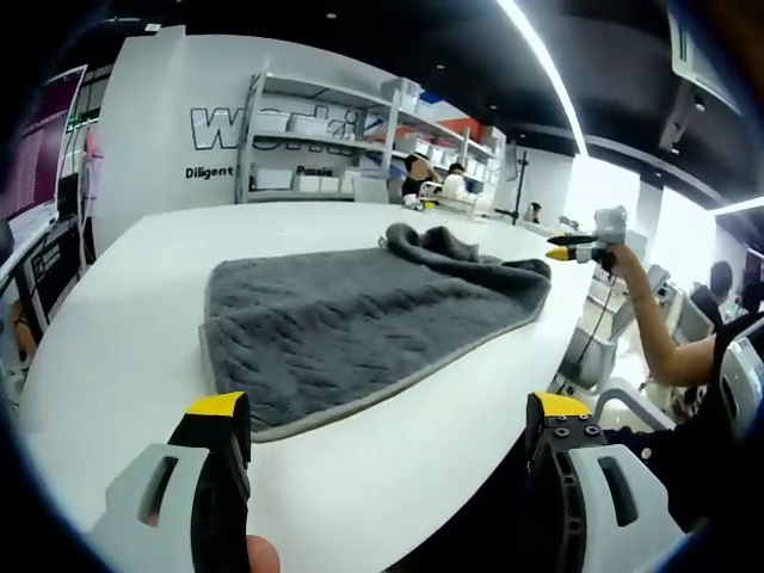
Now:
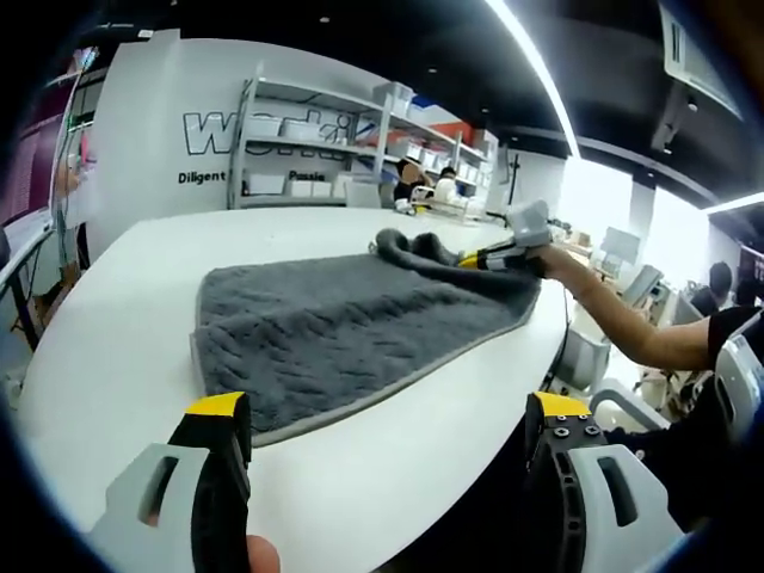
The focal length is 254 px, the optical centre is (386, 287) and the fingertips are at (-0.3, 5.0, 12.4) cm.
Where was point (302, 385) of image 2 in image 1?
[315, 378]
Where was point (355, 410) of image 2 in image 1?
[368, 403]
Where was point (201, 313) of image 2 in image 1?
[210, 305]
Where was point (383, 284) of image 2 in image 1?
[394, 278]
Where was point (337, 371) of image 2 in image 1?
[350, 364]
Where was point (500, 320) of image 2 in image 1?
[512, 315]
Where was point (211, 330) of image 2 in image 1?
[221, 321]
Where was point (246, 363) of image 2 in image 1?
[257, 355]
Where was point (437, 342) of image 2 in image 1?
[449, 336]
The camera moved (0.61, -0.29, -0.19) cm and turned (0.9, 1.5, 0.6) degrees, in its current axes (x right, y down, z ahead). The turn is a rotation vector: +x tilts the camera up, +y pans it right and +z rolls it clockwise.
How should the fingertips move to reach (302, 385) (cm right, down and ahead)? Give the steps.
Match in image 1: (315, 378)
Lens distortion: small
With the camera's turn undone = (315, 378) rotated by (-0.9, -1.5, -0.6) degrees = (308, 384)
Parallax in x = 308 − 302 = 6 px, too small to triangulate
Estimated depth ≈ 17.4 cm
Right of the camera ≈ -6.3 cm
Down from the camera ≈ 7.4 cm
From the fingertips = (right, down, depth) − fingertips = (-6.3, 7.4, 17.4) − (-0.3, 5.0, 12.4) = (-6.0, 2.4, 5.0) cm
Between the fingers? no
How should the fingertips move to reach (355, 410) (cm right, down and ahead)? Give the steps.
Match in image 1: (368, 403)
Lens distortion: small
With the camera's turn undone = (368, 403) rotated by (-0.9, -1.5, -0.6) degrees = (362, 408)
Parallax in x = 362 − 355 = 7 px, too small to triangulate
Estimated depth ≈ 16.6 cm
Right of the camera ≈ -2.3 cm
Down from the camera ≈ 8.8 cm
From the fingertips = (right, down, depth) − fingertips = (-2.3, 8.8, 16.6) − (-0.3, 5.0, 12.4) = (-2.0, 3.8, 4.2) cm
Between the fingers? no
